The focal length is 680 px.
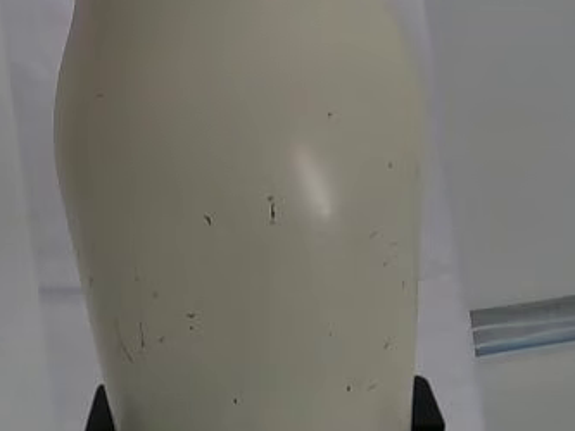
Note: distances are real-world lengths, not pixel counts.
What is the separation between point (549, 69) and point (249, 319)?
2.171ft

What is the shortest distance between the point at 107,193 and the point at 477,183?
665 mm

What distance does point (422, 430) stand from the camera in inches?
6.26

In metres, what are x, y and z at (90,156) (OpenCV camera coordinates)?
(-0.033, -0.010, 0.111)

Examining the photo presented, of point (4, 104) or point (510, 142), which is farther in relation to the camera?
point (510, 142)

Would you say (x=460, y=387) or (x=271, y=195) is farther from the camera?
(x=460, y=387)

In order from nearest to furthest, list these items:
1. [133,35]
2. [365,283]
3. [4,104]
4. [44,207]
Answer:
[133,35] → [365,283] → [4,104] → [44,207]

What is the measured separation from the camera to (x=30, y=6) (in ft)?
1.601

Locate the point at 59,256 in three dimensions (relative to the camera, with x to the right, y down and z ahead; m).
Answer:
(-0.169, 0.030, 0.494)

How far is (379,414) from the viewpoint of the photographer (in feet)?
0.466

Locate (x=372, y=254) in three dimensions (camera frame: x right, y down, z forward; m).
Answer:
(0.014, 0.007, 0.120)

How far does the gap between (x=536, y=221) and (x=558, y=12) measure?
0.710 ft

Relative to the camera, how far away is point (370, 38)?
109 mm

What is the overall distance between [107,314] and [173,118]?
0.045 metres

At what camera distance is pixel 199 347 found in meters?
0.123

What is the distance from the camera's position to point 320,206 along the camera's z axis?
0.110 meters

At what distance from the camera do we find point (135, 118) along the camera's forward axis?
10.4 cm

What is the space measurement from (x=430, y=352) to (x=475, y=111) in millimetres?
290

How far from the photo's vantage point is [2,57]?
0.422 m

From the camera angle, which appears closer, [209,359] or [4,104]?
[209,359]

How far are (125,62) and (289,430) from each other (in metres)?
0.076

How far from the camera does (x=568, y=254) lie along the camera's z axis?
0.755 metres

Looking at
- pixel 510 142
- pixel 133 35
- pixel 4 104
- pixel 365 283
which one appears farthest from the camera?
pixel 510 142
